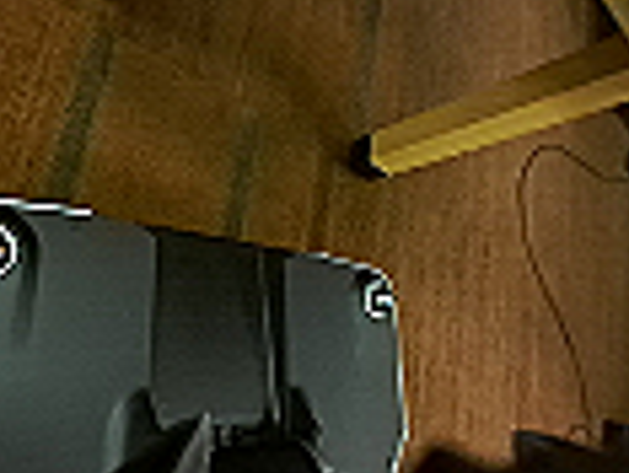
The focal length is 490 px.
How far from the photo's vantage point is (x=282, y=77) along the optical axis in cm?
108.3

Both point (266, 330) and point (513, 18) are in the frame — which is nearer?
point (266, 330)

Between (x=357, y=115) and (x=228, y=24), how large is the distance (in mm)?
393

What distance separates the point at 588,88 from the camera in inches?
31.70

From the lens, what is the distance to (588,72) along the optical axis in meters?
0.81

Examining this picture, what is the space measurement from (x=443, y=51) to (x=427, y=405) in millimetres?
1042

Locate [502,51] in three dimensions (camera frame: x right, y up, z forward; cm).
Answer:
(66.1, 65.7, 177.1)

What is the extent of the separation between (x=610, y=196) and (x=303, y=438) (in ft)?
7.03

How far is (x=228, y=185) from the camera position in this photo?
95.9 centimetres

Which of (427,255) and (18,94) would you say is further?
(427,255)

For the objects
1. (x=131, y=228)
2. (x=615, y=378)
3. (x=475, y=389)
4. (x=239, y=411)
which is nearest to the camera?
(x=131, y=228)

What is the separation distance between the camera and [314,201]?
1105 mm

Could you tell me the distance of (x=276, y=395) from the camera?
2.101 ft

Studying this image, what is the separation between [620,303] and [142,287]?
2.26m

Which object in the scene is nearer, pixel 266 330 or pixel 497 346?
pixel 266 330

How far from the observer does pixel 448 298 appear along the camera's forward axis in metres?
1.40

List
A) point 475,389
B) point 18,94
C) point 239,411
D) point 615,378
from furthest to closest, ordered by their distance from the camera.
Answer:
1. point 615,378
2. point 475,389
3. point 18,94
4. point 239,411

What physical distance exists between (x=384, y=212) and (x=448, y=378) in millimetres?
492

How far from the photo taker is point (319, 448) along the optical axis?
2.117 feet

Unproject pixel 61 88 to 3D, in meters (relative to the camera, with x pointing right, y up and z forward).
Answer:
(-0.412, 0.241, 0.765)

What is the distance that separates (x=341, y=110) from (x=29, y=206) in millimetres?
853

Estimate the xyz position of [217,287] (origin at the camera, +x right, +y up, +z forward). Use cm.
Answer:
(-12.8, -6.7, 63.5)

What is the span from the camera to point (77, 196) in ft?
2.50
